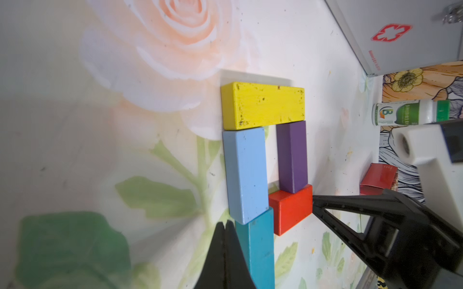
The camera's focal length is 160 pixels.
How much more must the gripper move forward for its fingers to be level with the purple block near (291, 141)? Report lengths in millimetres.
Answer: 68 millimeters
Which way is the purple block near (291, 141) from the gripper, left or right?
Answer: right
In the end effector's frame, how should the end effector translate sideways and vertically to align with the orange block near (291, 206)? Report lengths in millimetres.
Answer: right by 61 millimeters, down by 31 millimeters
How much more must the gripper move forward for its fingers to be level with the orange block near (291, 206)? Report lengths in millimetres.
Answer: 46 millimeters
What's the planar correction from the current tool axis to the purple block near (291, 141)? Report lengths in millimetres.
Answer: right by 59 millimeters, up by 21 millimeters
